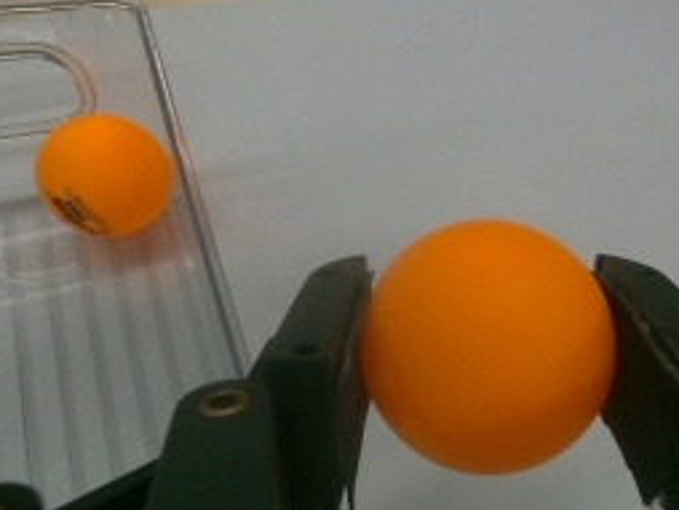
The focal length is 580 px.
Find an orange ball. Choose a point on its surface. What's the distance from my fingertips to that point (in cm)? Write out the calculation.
Where the fingertips would meet: pixel (474, 305), depth ≈ 11.4 cm
Orange ball: pixel (105, 166), depth ≈ 17.8 cm
Ahead = object depth − fingertip depth = 17.8 − 11.4 = 6.4 cm
Right of the fingertips ≈ -10.8 cm
Down from the fingertips ≈ -3.9 cm
Distance = √(ahead² + right² + down²) = √(6.4² + (-10.8)² + (-3.9)²) = 13.1 cm
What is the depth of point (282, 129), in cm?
25.1
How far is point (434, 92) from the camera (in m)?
0.282
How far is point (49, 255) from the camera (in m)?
0.199
